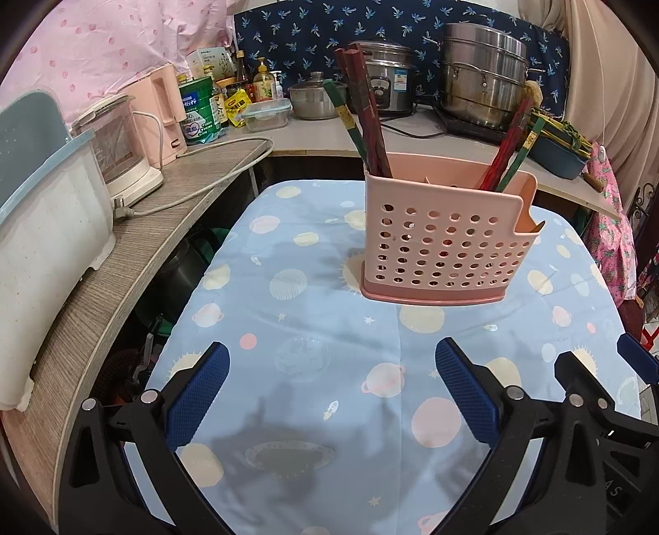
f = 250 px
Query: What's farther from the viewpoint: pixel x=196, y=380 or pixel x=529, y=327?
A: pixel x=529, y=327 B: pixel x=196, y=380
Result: A
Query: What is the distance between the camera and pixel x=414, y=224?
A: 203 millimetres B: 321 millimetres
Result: A
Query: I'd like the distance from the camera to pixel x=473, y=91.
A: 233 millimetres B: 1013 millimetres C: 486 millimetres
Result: C
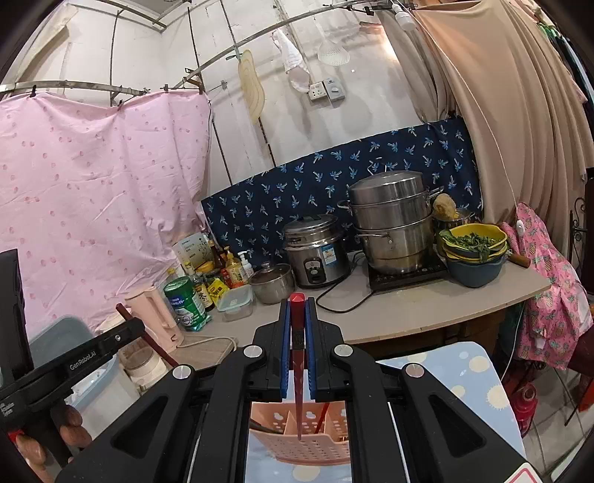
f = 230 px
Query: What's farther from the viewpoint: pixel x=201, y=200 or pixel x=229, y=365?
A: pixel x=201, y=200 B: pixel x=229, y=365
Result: A
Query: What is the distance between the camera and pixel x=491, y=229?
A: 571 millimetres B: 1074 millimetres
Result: A
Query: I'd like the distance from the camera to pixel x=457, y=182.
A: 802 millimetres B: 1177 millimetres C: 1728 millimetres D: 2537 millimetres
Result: A
